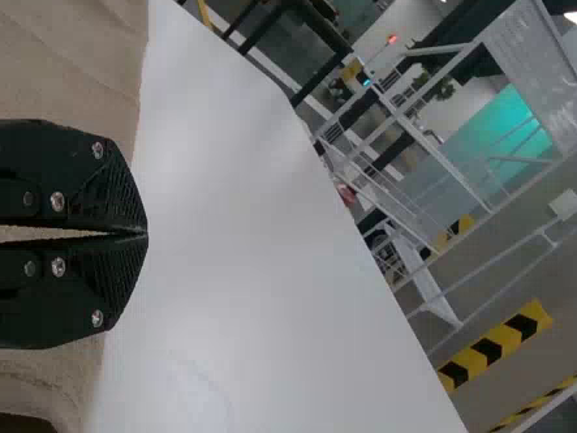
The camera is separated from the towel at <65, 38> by 52.6 centimetres.
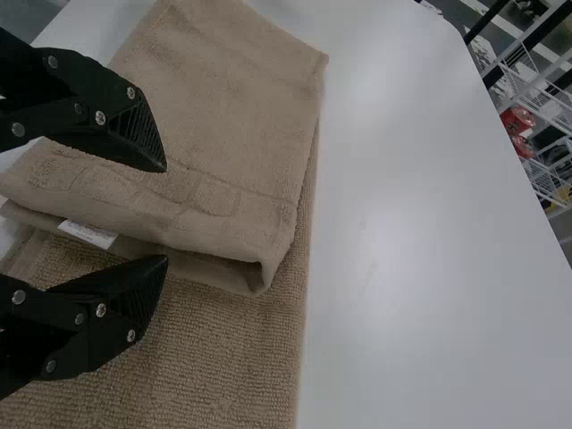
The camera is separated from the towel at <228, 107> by 30.3 centimetres.
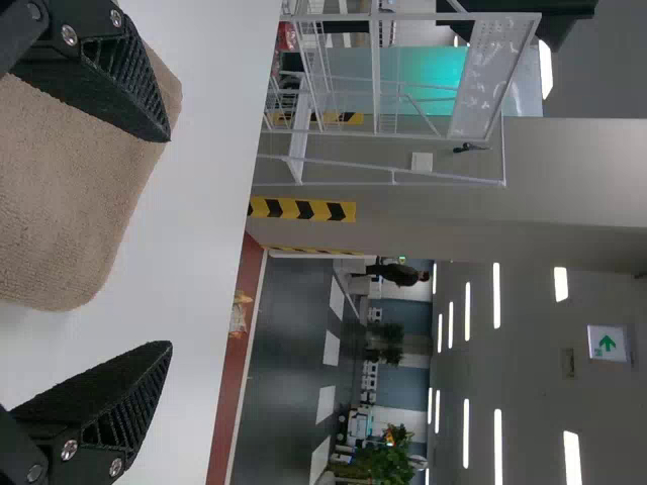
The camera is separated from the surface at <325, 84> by 203.3 centimetres.
